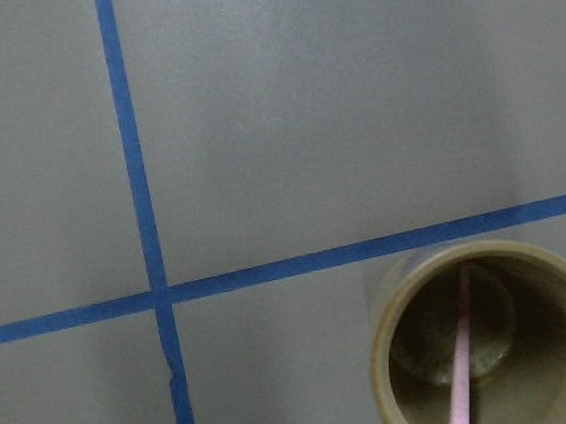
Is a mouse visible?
no

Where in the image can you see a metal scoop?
no metal scoop visible

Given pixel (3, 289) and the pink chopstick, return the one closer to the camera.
pink chopstick

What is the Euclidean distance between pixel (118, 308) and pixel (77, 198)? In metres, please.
0.066

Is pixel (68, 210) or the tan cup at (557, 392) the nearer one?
tan cup at (557, 392)

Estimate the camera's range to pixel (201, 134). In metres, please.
0.344

